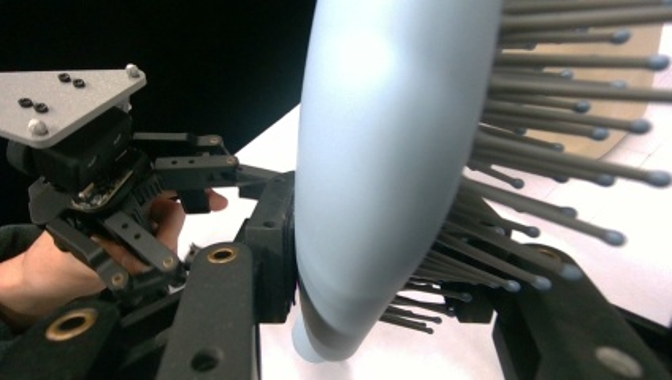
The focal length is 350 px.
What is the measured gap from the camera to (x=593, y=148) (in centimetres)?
22.2

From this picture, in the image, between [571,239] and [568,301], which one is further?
[571,239]

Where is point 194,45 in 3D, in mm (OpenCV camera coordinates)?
(-376, -392, 917)

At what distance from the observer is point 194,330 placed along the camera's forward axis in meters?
0.055

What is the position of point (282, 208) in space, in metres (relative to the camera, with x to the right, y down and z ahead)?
(-0.013, 0.004, 0.087)

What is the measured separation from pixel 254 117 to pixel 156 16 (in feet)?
1.186

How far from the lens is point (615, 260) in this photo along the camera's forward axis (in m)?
0.194

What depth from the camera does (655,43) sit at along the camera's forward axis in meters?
0.197

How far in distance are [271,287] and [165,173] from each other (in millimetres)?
151

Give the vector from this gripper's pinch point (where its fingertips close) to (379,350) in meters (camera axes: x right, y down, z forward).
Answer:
(0.020, 0.094, 0.107)

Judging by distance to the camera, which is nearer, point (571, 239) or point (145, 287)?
point (145, 287)

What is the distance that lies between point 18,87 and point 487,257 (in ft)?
0.610

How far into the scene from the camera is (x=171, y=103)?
966 mm

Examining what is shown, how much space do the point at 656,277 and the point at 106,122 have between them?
289 mm

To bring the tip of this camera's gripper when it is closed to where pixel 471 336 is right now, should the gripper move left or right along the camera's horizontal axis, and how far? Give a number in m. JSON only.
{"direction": "right", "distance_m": 0.071}

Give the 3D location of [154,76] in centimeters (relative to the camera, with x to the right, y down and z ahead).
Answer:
(-48.1, -30.6, 91.5)

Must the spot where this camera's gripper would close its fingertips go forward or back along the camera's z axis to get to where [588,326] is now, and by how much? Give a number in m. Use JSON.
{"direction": "back", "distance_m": 0.057}

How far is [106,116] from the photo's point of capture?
6.44 inches

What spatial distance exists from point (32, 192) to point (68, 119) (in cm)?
6.3

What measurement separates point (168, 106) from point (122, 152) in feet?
2.904

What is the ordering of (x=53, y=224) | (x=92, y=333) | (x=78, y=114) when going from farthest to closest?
(x=53, y=224), (x=78, y=114), (x=92, y=333)

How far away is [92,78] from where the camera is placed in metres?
0.156

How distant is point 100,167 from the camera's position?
168 mm

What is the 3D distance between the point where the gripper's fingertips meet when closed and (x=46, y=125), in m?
0.130

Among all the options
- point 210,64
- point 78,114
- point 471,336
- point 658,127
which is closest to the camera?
point 78,114

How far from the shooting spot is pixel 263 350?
0.840 ft
